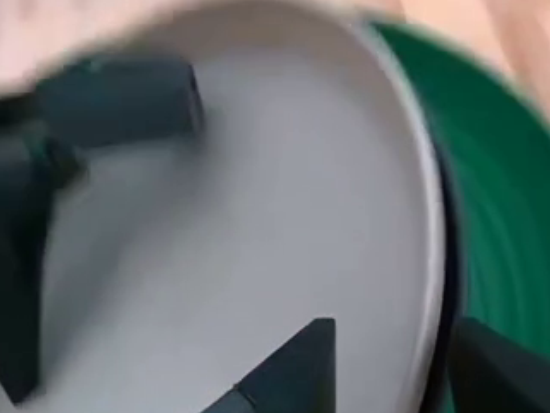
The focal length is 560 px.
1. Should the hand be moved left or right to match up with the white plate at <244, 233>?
left
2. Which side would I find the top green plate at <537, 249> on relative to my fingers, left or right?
My answer: right.
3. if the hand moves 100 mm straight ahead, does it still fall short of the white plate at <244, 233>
nope
